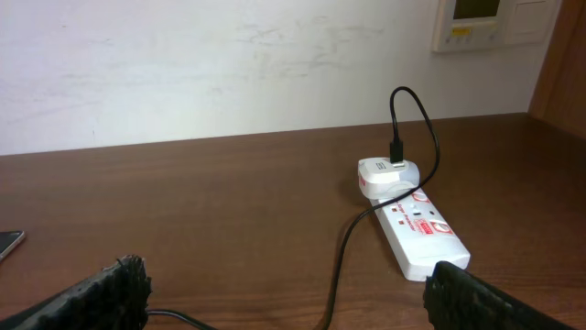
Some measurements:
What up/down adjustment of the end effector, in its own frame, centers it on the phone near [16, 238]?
16.9 cm down.

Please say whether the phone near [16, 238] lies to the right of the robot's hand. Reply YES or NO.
NO.

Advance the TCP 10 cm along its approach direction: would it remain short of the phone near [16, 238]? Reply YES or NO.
YES.

